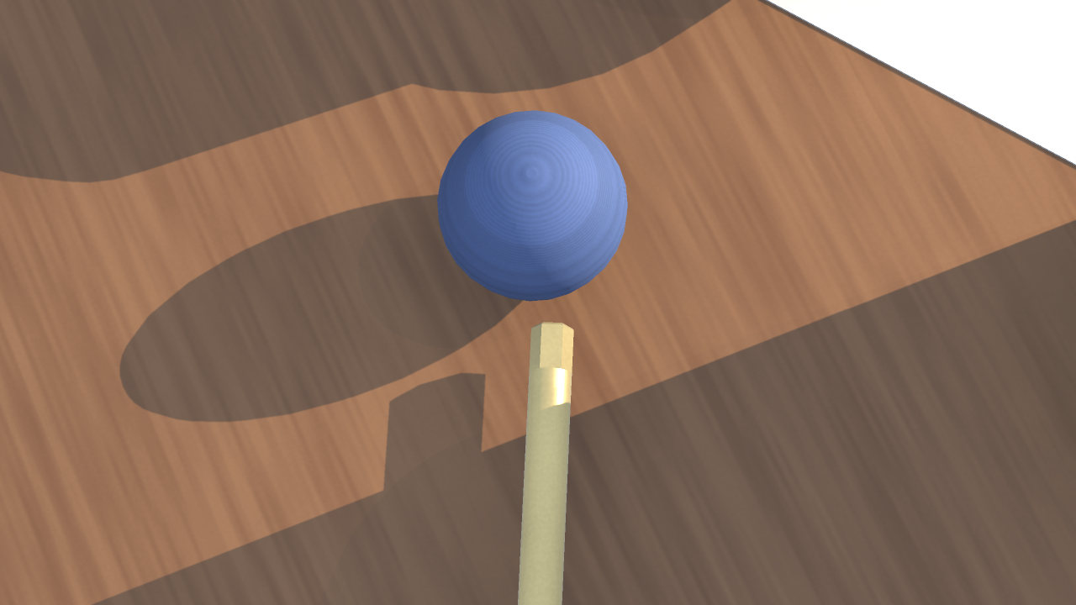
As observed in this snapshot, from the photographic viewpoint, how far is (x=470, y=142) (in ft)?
1.393

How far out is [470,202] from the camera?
41.7cm

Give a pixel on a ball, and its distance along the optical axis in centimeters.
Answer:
(532,205), 41.3 centimeters

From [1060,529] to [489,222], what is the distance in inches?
5.36

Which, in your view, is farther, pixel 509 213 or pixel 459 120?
pixel 459 120

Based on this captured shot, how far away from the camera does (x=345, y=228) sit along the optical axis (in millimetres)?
453

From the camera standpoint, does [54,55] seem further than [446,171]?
Yes

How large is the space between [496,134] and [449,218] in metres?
0.020

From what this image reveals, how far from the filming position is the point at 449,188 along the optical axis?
423 millimetres

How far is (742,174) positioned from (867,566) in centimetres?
9.0

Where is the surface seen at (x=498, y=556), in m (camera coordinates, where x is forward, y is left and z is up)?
(0.432, 0.008, -0.053)

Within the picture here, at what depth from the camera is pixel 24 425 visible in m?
0.441

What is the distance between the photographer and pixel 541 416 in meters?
0.424

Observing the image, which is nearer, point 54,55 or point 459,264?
point 459,264

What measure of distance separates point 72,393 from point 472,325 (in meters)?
0.087

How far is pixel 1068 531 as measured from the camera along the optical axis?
432 mm

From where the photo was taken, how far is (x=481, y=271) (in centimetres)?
42.4

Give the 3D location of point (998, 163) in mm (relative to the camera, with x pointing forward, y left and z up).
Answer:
(456, -102, 31)
